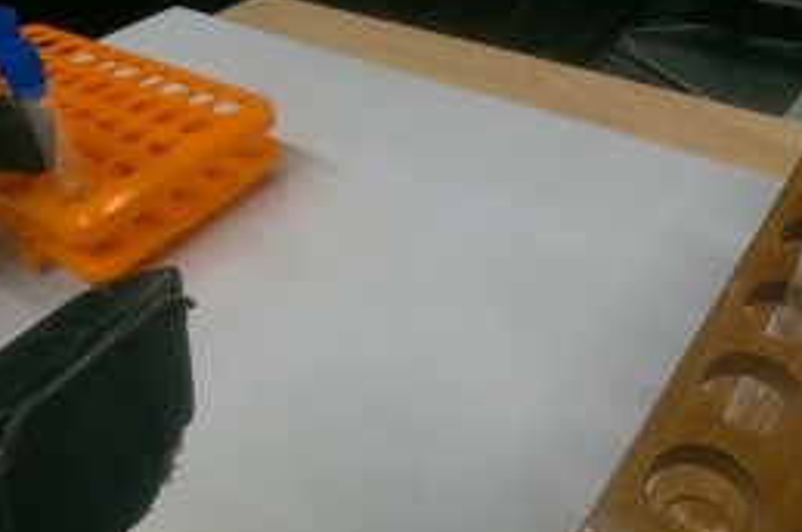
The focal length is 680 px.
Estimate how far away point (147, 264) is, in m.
0.33
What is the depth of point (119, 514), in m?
0.07
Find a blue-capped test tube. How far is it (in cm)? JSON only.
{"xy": [17, 60], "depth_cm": 25.2}
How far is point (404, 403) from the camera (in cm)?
26.1
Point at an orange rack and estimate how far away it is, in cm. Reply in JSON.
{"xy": [178, 146], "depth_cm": 32.7}
